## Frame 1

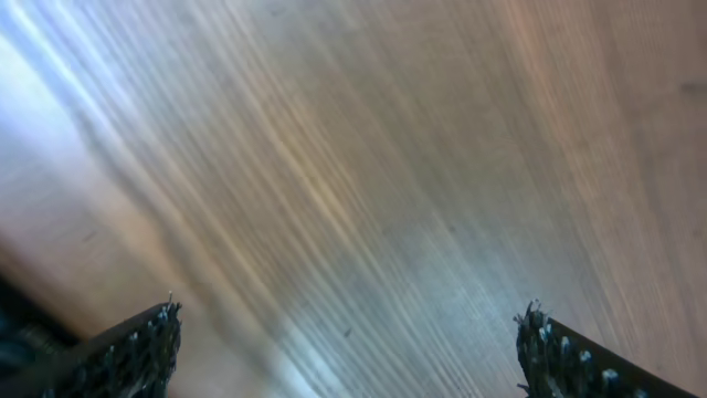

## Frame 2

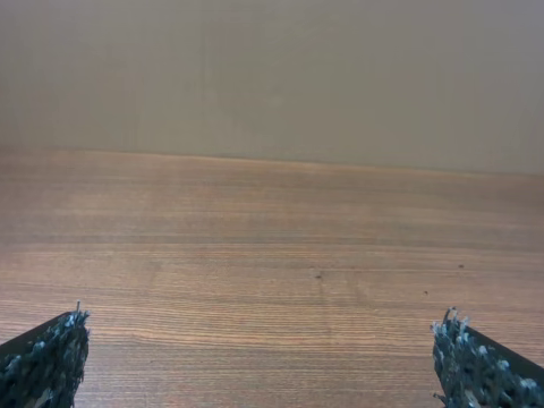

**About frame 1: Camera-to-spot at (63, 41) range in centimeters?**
Approx. 19.2cm.

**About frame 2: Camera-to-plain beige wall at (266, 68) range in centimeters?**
Approx. 56.0cm.

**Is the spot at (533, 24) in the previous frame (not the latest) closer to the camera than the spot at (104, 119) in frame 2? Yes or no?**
Yes.

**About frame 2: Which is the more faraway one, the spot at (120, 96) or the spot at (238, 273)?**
The spot at (120, 96).

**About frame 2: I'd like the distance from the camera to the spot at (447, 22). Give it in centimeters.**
Approx. 53.0cm.

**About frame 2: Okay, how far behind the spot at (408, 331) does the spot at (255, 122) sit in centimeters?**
Approx. 28.2cm.

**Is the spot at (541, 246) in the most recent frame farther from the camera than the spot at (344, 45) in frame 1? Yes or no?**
Yes.

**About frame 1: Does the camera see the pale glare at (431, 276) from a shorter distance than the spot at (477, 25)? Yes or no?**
No.

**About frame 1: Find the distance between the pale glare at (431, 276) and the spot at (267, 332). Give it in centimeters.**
Approx. 13.0cm.

